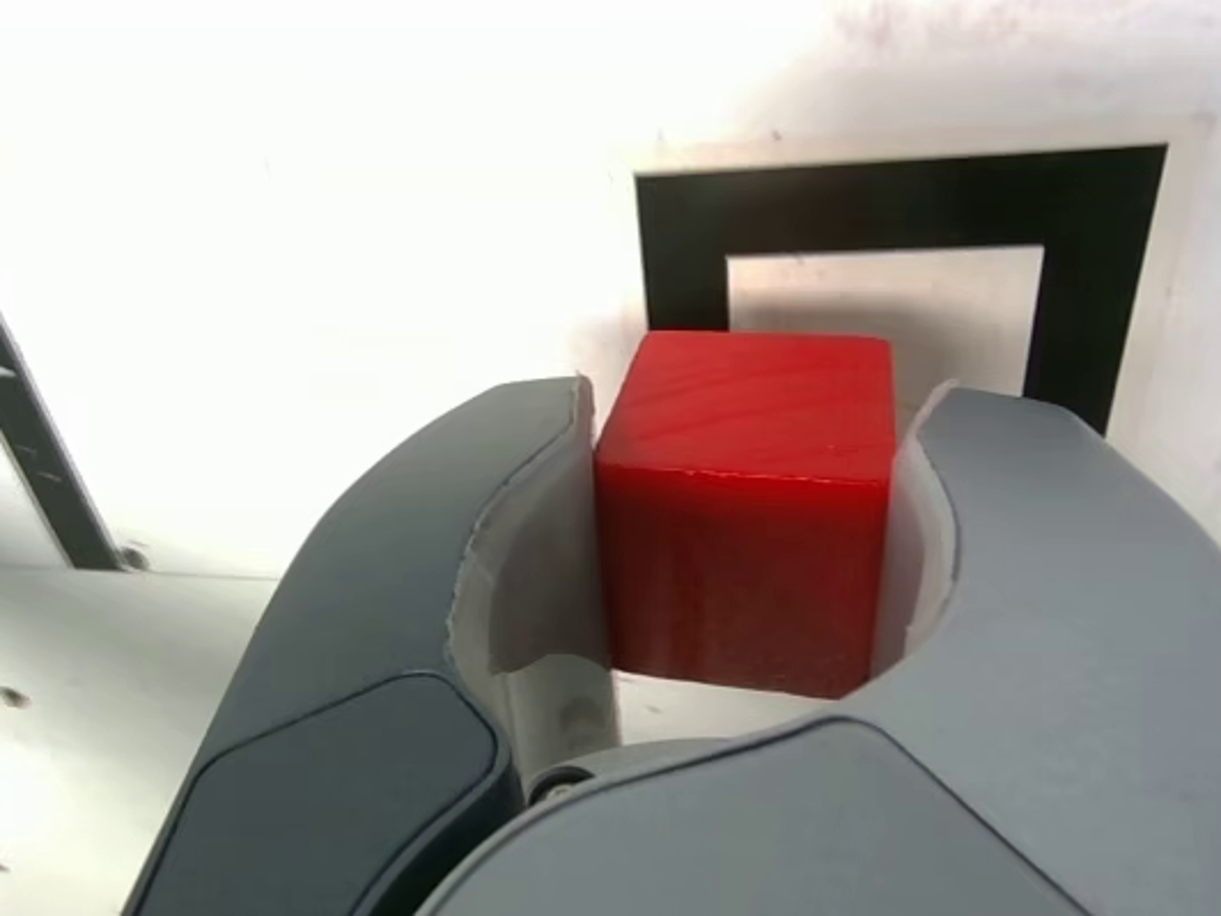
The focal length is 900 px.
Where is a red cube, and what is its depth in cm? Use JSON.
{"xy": [763, 402], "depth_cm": 13.0}
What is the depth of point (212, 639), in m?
0.28
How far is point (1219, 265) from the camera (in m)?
0.17
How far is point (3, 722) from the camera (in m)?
0.33
